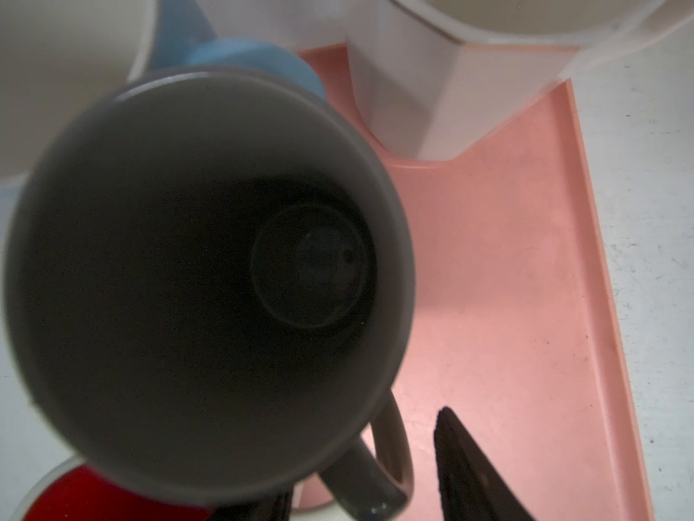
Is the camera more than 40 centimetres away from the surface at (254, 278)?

no

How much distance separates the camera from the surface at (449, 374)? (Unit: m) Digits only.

0.168

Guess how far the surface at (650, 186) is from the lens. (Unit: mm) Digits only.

162

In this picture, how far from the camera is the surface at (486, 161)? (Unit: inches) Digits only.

6.5

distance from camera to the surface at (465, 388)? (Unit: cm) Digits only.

16.8

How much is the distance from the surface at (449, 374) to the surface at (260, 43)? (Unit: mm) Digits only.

168

